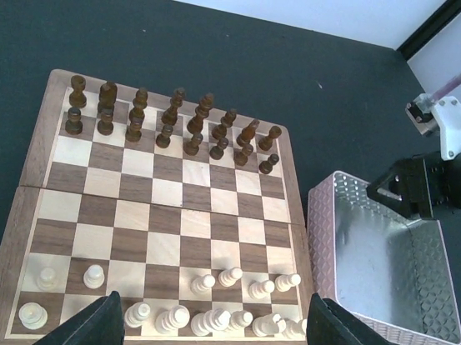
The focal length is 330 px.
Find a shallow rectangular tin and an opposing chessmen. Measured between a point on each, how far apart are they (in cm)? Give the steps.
Shallow rectangular tin: pixel (381, 262), depth: about 41.9 cm
Opposing chessmen: pixel (266, 166), depth: about 37.5 cm
Offset in the image plane: about 19.7 cm
Depth offset = 41.9 - 37.5 = 4.4 cm
Total distance = sqrt(offset in the image plane^2 + depth offset^2) = sqrt(19.7^2 + 4.4^2) = 20.2 cm
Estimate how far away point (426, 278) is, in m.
0.407
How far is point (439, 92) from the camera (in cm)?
33.9
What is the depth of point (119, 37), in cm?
42.8
